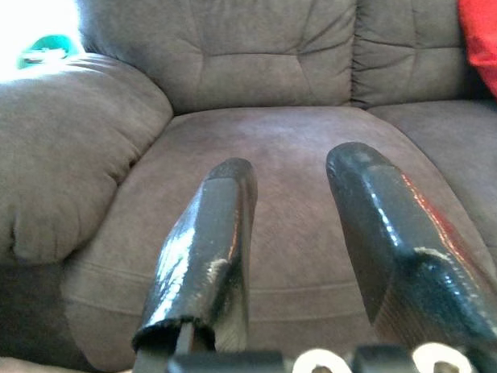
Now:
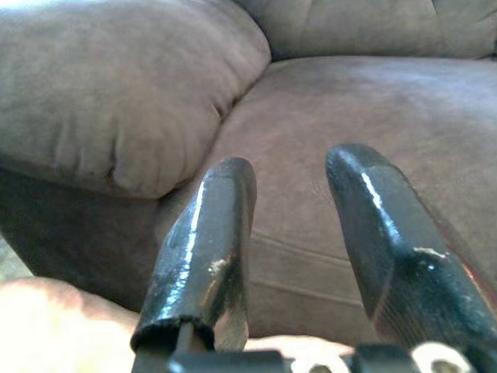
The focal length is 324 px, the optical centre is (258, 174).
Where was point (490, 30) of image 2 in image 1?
[345, 82]
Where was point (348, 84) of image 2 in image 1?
[226, 141]
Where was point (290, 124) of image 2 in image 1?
[174, 183]
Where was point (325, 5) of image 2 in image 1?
[214, 68]
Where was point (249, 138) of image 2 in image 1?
[140, 198]
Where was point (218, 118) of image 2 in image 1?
[114, 183]
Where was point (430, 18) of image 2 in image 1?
[298, 75]
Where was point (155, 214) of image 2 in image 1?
[60, 274]
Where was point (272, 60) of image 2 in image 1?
[174, 115]
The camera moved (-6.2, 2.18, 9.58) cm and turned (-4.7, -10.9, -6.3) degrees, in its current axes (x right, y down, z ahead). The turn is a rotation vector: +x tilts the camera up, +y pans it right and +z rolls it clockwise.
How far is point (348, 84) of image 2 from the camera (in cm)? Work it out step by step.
Same point in image 1: (226, 141)
Lens distortion: small
Without the rotation = (226, 141) rotated by (4.7, 10.9, 6.3) degrees = (293, 114)
Shift in x = 293 - 348 = -55 px
Pixels from centre = 293 - 258 = 35 px
Depth = (focal length * move right - pixels from centre * move ahead) / shift = (324 * (-6.2) - 35 * 9.58) / (-55) = (-2008.8 - 335.3) / (-55) = -2344.1 / (-55) = 42.6 cm
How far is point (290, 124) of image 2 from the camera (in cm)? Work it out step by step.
Same point in image 1: (174, 183)
Lens distortion: small
Without the rotation = (174, 183) rotated by (4.7, 10.9, 6.3) degrees = (238, 151)
Shift in x = 238 - 290 = -52 px
Pixels from centre = 238 - 258 = -20 px
Depth = (focal length * move right - pixels from centre * move ahead) / shift = (324 * (-6.2) - (-20) * 9.58) / (-52) = (-2008.8 - (-191.6)) / (-52) = -1817.2 / (-52) = 34.9 cm
